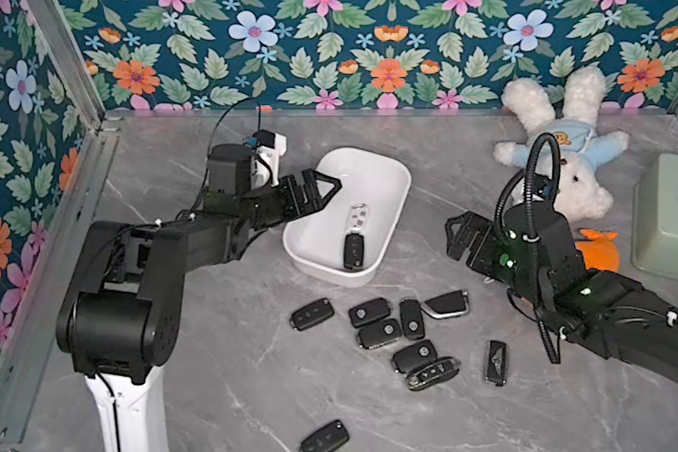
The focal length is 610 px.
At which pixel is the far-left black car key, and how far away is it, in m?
(303, 317), 0.941 m
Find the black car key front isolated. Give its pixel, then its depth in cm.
(328, 439), 82.7 cm
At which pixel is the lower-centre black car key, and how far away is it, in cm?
(410, 357), 90.5 cm
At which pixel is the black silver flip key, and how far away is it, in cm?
(442, 306), 95.8 cm
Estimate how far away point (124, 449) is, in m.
0.60
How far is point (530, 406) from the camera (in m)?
0.87
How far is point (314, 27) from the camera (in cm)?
111.3
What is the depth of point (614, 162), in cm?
104.2
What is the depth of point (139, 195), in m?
1.10
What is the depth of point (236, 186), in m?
0.84
